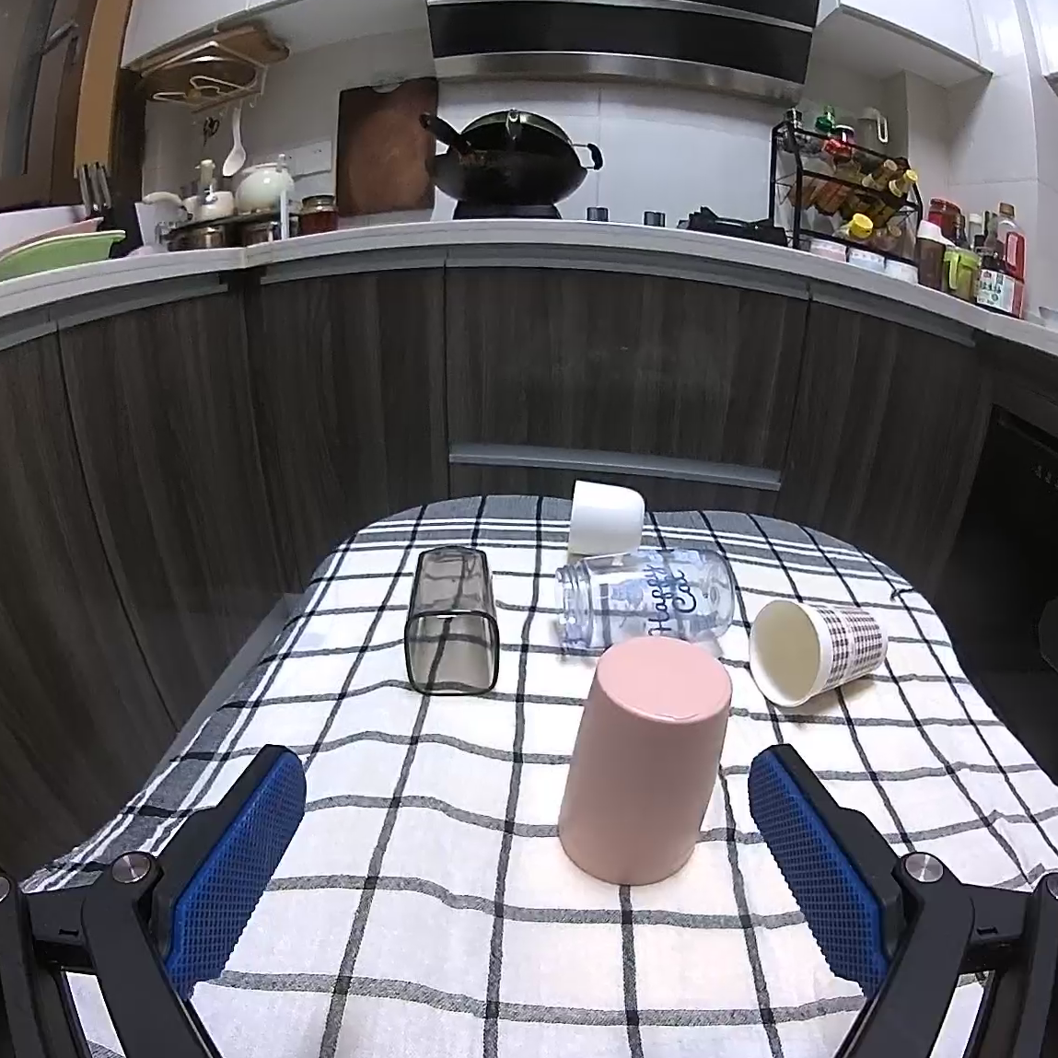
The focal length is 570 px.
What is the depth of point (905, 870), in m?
0.064
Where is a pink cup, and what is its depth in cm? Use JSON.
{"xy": [645, 761], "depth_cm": 21.3}
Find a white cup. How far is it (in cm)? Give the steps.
Location: (605, 517)
Endpoints: (570, 520), (643, 528)
Size in pixels = √((643 - 570)² + (528 - 520)²) = 73 px
True size ≈ 6.5 cm
Distance = focal length · true size / size in pixels = 570 · 6.5 / 73 = 50.8 cm
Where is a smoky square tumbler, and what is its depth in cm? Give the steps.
Location: (451, 632)
Endpoints: (451, 547), (451, 694)
Size in pixels = 694 - 547 = 147 px
True size ≈ 10.4 cm
Distance = focal length · true size / size in pixels = 570 · 10.4 / 147 = 40.3 cm
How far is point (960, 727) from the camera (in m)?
0.328
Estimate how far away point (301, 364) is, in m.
0.901
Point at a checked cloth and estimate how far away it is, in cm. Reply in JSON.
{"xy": [442, 935], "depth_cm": 22.2}
